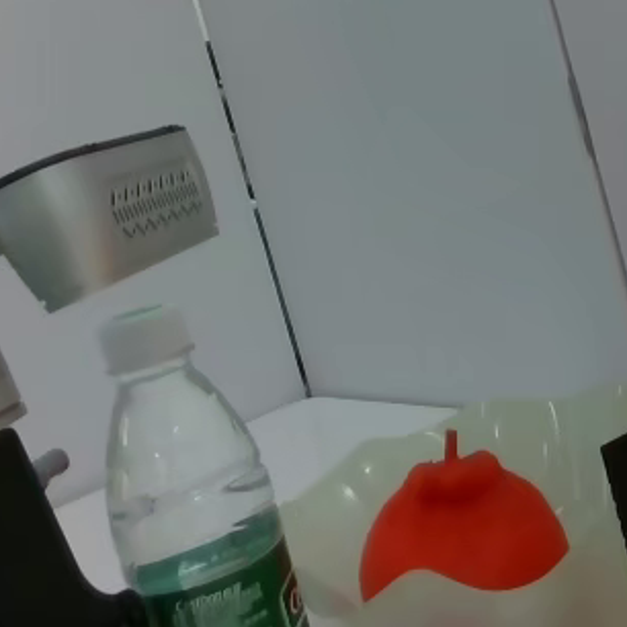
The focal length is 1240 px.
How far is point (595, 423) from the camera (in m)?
0.624
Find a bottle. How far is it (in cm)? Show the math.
Pixel: (191, 498)
Edge pixels: (107, 500), (260, 460)
Span in the image = sqrt((260 - 107)**2 + (500 - 460)**2) = 158 px
Actual span ~ 5.6 cm
Depth = focal length * actual span / span in the image = 1240 * 5.6 / 158 = 43.9 cm
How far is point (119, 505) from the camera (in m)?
0.450
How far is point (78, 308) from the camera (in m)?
0.940
